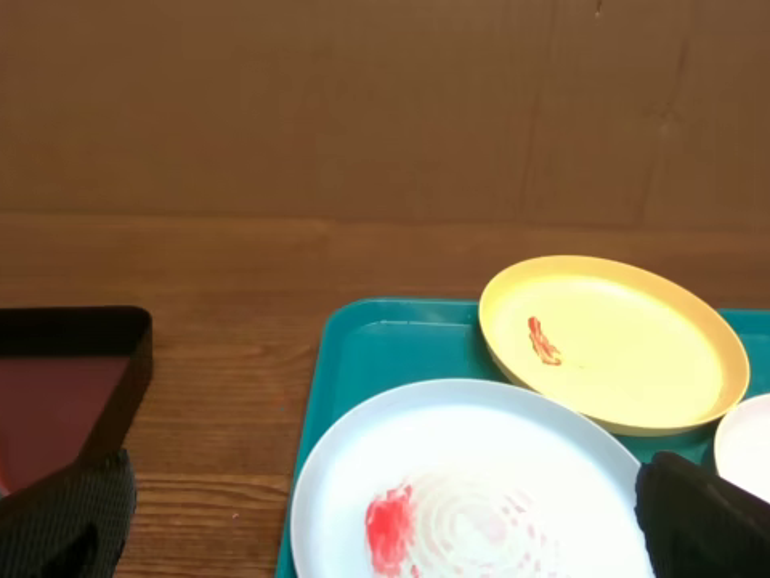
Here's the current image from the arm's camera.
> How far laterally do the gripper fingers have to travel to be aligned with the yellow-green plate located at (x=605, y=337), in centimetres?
16.8 cm right
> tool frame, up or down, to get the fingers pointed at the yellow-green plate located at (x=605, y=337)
down
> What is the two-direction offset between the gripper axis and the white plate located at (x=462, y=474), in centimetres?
4.3 cm right / 15.1 cm down
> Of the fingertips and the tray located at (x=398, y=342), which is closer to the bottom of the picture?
the fingertips
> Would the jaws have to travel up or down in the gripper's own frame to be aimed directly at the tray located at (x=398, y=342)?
down
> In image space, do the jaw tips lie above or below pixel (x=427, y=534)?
above
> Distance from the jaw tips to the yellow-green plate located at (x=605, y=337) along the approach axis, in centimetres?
27.5 cm
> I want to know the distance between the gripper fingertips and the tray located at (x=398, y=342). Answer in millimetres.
311 mm
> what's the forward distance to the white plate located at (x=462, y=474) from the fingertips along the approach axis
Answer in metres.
0.149 m
